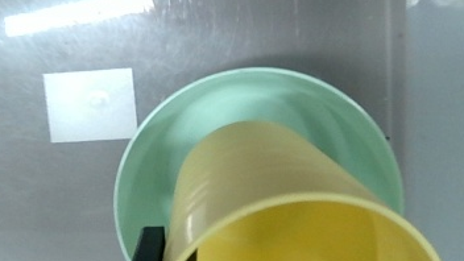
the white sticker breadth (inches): 1.8
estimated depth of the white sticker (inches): 10.1
